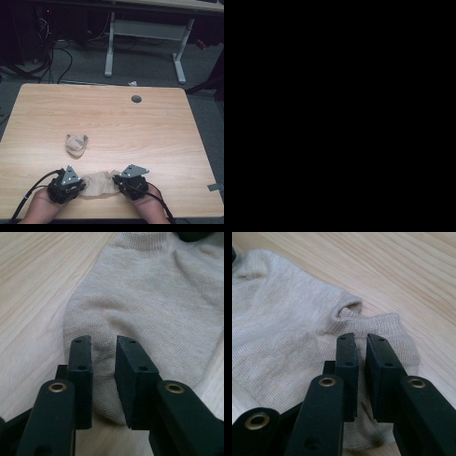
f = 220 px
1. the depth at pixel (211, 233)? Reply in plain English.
Looking through the camera, pixel (211, 233) is about 158 millimetres away.
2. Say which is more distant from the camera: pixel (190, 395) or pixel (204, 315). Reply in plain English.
Given pixel (190, 395) and pixel (204, 315), the farther one from the lens is pixel (204, 315).
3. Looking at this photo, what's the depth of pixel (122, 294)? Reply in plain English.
Pixel (122, 294) sits 123 millimetres from the camera.
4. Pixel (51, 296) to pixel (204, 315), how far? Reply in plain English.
The real-world distance between pixel (51, 296) and pixel (204, 315) is approximately 90 millimetres.
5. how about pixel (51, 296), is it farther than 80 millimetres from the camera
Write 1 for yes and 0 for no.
1
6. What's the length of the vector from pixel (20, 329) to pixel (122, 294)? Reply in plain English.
As the crow flies, pixel (20, 329) to pixel (122, 294) is 62 millimetres.
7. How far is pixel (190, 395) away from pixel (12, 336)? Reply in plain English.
The vector from pixel (190, 395) to pixel (12, 336) has a length of 95 millimetres.
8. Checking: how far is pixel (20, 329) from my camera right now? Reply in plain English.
The depth of pixel (20, 329) is 118 millimetres.
